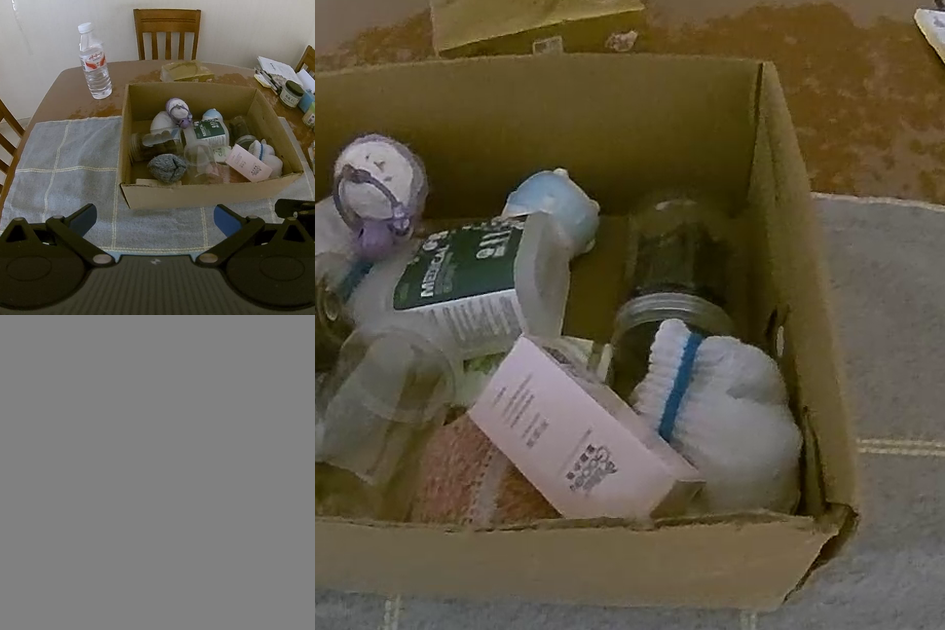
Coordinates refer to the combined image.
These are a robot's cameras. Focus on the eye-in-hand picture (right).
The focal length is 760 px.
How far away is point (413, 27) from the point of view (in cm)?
52.8

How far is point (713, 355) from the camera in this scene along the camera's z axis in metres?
0.273

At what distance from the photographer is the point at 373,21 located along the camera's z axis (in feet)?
1.764

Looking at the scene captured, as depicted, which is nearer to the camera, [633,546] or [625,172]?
[633,546]

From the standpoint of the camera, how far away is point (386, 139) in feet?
1.113

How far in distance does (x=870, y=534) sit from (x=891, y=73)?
34.2 centimetres

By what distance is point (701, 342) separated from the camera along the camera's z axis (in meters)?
0.275

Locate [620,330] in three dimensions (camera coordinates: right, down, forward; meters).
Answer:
(-0.004, 0.006, 0.313)

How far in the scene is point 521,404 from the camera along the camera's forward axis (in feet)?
0.851

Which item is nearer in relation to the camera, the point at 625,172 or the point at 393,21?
the point at 625,172

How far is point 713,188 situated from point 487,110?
0.117 m

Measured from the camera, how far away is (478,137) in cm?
35.3

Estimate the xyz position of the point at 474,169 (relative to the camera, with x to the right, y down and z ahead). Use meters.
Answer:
(-0.076, -0.074, 0.369)

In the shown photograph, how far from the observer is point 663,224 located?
0.340 m

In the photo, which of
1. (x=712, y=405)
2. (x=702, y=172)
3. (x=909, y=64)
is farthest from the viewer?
(x=909, y=64)

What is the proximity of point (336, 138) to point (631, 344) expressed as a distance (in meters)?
0.178

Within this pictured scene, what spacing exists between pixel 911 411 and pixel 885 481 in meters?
0.040
